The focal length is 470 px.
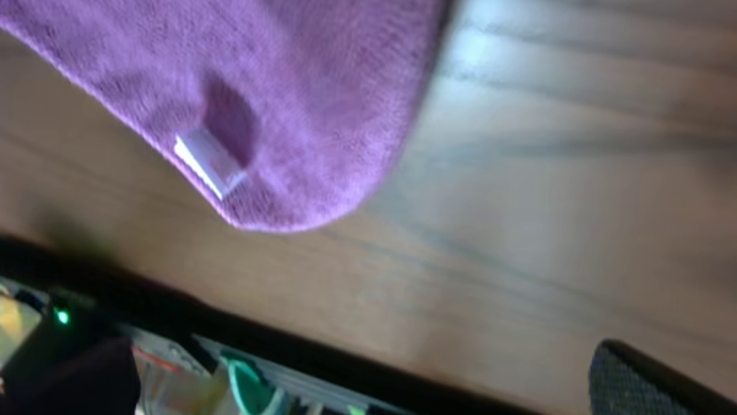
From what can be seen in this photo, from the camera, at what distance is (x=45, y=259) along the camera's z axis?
355mm

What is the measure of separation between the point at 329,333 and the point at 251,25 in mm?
189

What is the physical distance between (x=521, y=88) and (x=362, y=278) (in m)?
0.115

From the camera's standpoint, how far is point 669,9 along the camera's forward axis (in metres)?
0.079

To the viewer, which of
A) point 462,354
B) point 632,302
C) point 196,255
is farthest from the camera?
point 196,255

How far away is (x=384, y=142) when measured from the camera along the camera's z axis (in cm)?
12.2

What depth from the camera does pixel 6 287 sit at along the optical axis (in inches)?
14.77

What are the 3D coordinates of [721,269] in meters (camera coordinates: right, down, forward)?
(0.089, 0.016, 0.120)

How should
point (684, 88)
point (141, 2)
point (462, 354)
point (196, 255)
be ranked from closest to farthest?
1. point (684, 88)
2. point (141, 2)
3. point (462, 354)
4. point (196, 255)

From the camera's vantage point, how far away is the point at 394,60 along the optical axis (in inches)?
4.07

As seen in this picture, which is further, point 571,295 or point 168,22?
point 571,295

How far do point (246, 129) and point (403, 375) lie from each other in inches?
7.34

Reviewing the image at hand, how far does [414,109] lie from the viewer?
11.5 cm

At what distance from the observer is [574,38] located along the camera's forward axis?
8.8cm

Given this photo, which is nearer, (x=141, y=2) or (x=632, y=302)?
(x=141, y=2)

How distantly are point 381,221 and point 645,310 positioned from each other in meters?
0.085

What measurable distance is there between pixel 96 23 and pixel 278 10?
0.199 ft

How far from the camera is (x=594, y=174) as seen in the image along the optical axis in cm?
11.1

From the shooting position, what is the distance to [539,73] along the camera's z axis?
9.6cm

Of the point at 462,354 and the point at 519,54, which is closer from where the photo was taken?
the point at 519,54

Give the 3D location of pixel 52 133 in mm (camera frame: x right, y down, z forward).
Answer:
(-134, -31, 195)

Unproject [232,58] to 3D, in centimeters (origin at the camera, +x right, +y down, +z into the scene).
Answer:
(-3.6, -3.9, 12.2)

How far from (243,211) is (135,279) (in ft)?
0.677
